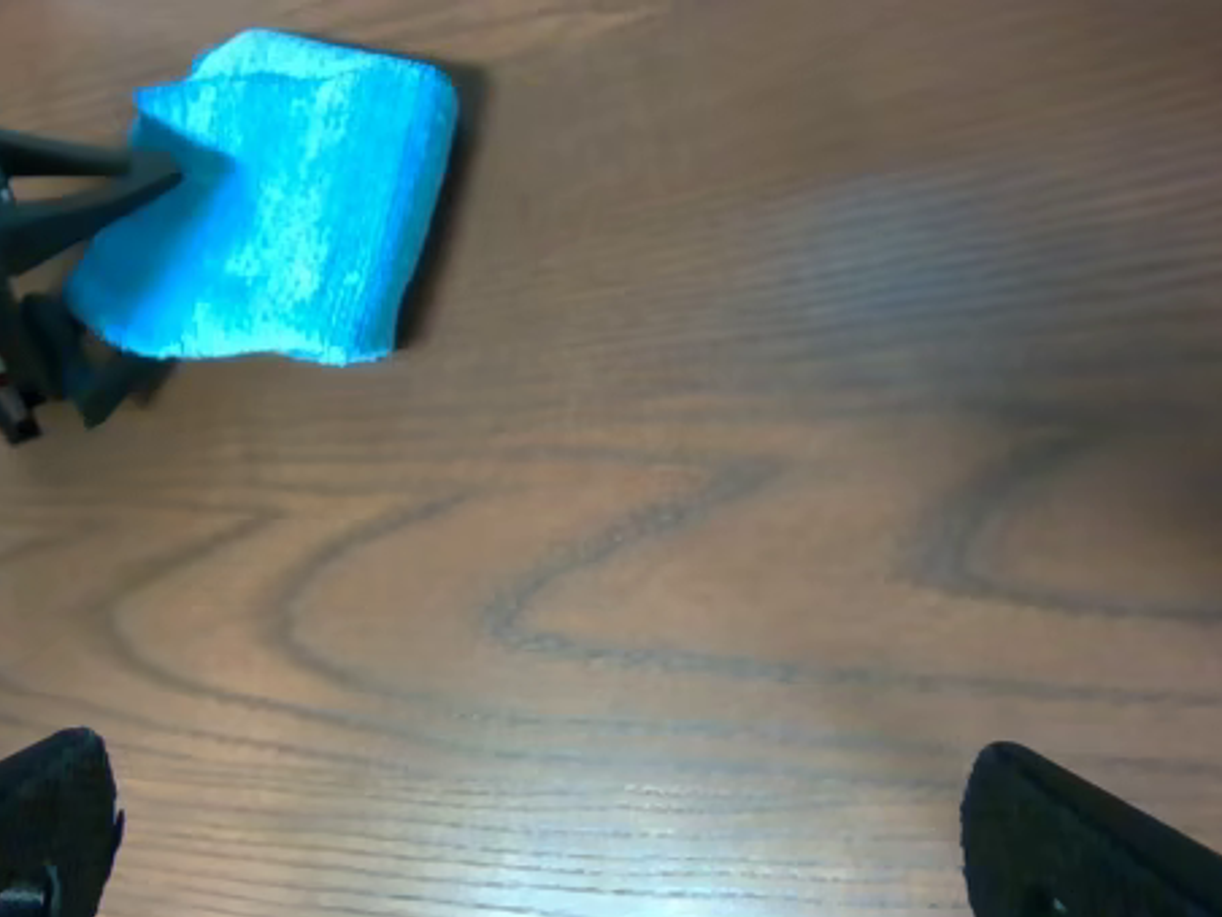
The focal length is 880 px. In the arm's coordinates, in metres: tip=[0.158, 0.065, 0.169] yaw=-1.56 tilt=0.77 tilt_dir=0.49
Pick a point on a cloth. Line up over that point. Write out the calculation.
Cloth: at (263, 261)
Where the gripper would land: (788, 739)
Offset right in the picture ≈ -0.175 m
Offset up in the picture ≈ 0.172 m
Picture right, in the arm's axes = (cos(yaw), sin(yaw)) = (cos(-1.56), sin(-1.56)) = (0.011, -1.000)
Picture up, in the arm's axes = (-sin(yaw), cos(yaw)) = (1.000, 0.011)
Move = offset right × picture right + offset up × picture up = -0.175 × (0.011, -1.000) + 0.172 × (1.000, 0.011) = (0.170, 0.177) m
Goal = tip + move = (0.158, 0.065) + (0.170, 0.177) = (0.328, 0.242) m
Distance to move = √(0.170² + 0.177²) = 0.245 m
Lined up before moving (within 0.02 m)? 0.245 ≥ 0.02, so no
